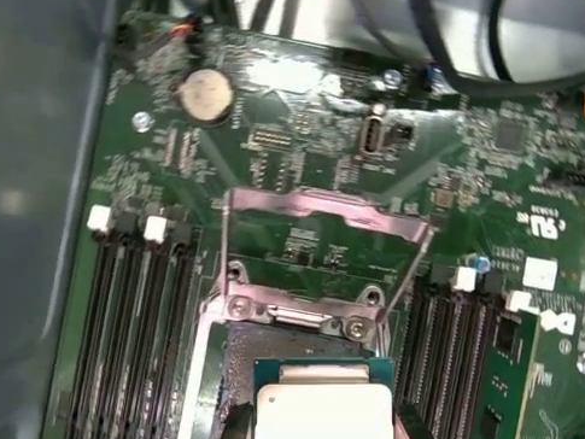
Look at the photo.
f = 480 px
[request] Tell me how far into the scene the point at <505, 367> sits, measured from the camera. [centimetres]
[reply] Close to 17.2 centimetres.
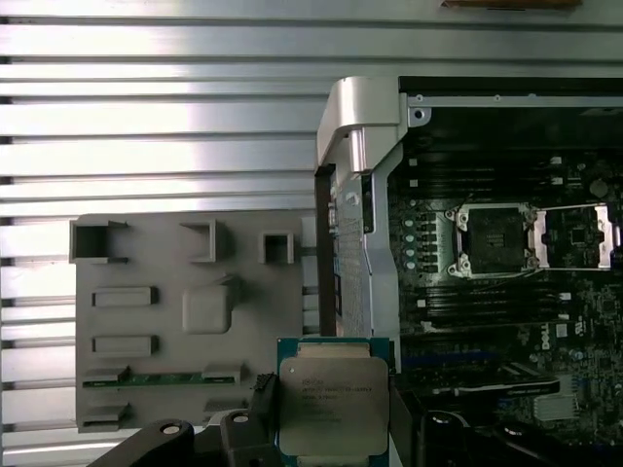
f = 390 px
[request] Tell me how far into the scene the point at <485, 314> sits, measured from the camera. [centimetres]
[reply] Close to 38.3 centimetres.
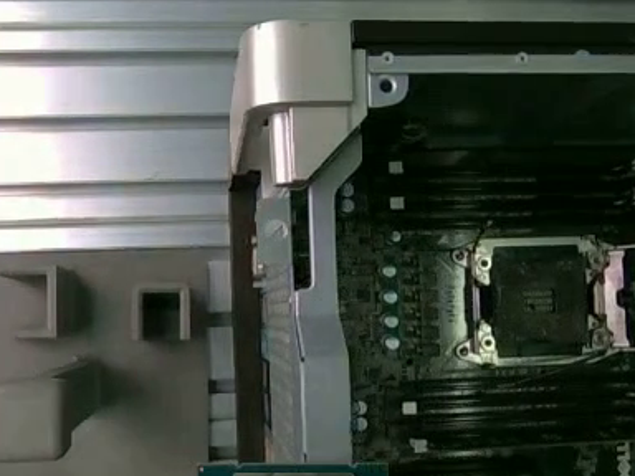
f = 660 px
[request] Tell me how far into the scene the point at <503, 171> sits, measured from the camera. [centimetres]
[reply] Close to 40.4 centimetres.
